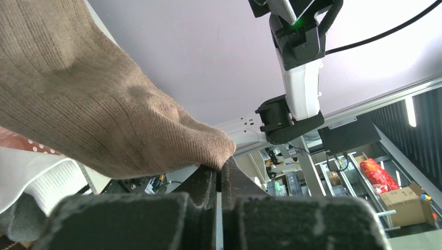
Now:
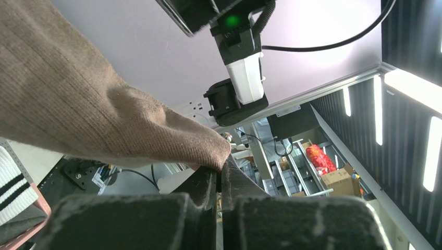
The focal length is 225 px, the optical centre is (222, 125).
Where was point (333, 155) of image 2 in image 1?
[394, 172]
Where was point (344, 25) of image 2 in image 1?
[412, 25]
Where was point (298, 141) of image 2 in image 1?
[351, 155]
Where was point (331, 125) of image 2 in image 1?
[390, 137]
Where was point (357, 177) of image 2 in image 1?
[428, 198]
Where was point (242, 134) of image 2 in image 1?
[290, 146]
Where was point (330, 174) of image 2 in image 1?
[391, 193]
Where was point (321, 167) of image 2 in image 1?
[380, 184]
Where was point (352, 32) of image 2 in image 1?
[422, 32]
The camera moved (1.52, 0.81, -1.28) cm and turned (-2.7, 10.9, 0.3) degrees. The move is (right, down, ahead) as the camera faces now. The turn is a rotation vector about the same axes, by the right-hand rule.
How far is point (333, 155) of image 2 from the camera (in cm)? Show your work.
Same point in image 1: (394, 172)
Lens distortion: small
Without the rotation = (394, 172) rotated by (2.7, -10.9, -0.3) degrees = (333, 156)
Disparity in y = 156 - 155 = 1 px, too small to triangulate
Depth ≈ 446.2 cm
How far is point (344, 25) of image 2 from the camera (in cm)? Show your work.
Same point in image 1: (412, 25)
Lens distortion: small
Without the rotation = (412, 25) rotated by (2.7, -10.9, -0.3) degrees = (351, 25)
Disparity in x = 351 - 344 = 7 px, too small to triangulate
Depth ≈ 74.8 cm
